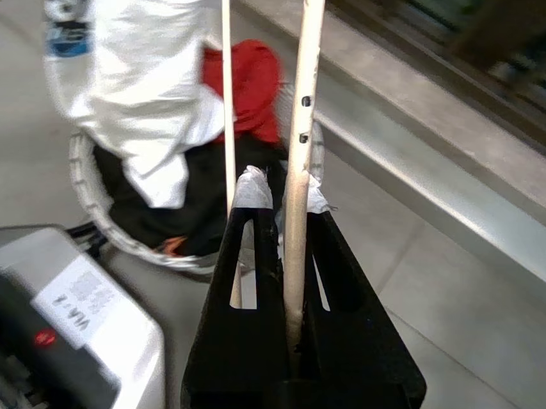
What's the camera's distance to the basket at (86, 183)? Roughly 57.5 centimeters from the viewpoint.
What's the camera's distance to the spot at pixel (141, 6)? Roughly 36.2 centimeters from the viewpoint.
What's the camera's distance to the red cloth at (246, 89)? Roughly 61.2 centimeters from the viewpoint.
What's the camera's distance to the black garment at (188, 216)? Roughly 59.5 centimeters from the viewpoint.
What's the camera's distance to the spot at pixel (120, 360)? Roughly 57.6 centimeters from the viewpoint.
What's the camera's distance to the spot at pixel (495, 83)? Roughly 75.4 centimeters from the viewpoint.
